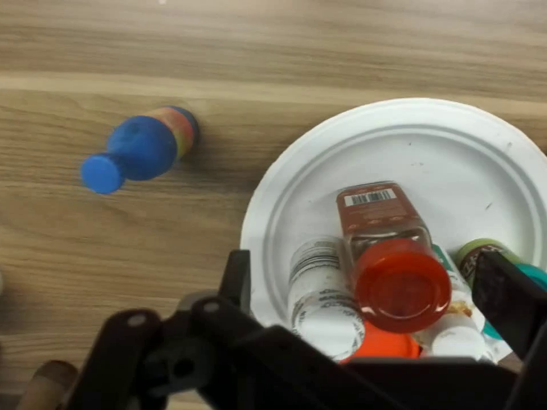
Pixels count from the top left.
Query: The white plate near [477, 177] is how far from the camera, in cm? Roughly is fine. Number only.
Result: 27
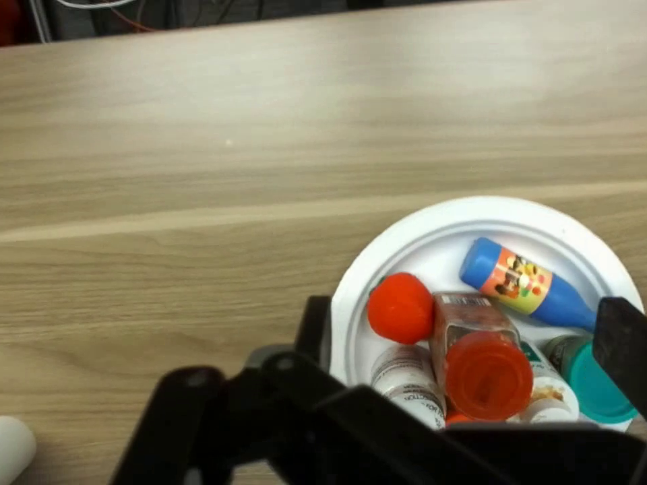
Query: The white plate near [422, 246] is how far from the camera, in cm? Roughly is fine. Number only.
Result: 34
